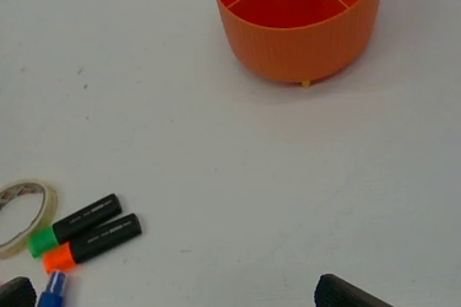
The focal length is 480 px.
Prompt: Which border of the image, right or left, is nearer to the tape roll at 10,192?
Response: left

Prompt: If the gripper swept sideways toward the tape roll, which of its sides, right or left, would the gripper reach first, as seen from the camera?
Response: right

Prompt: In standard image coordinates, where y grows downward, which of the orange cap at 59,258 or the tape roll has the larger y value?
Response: the orange cap

